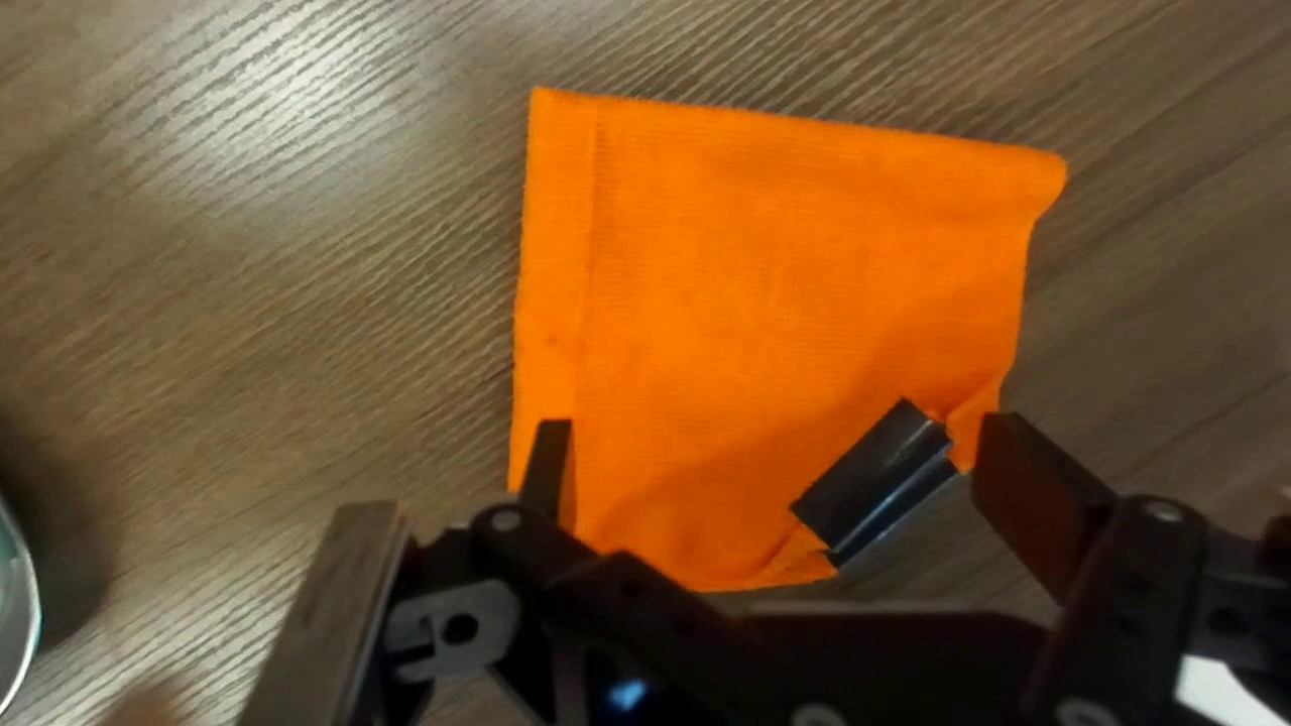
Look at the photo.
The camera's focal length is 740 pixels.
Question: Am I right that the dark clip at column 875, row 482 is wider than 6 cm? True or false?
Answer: False.

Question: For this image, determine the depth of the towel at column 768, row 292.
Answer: Approximately 23.3 cm.

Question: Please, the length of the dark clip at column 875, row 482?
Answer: Approximately 5.3 cm.

